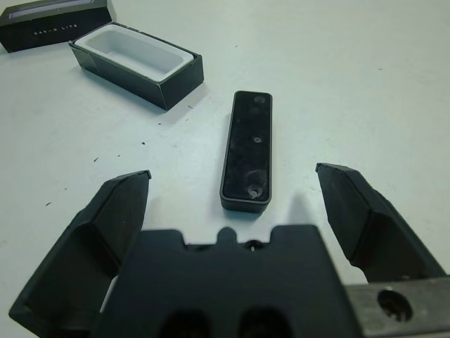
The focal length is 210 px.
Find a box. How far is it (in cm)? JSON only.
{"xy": [158, 81], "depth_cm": 14.6}
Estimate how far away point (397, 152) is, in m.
0.147
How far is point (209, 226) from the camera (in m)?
0.116
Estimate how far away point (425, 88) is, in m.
0.187
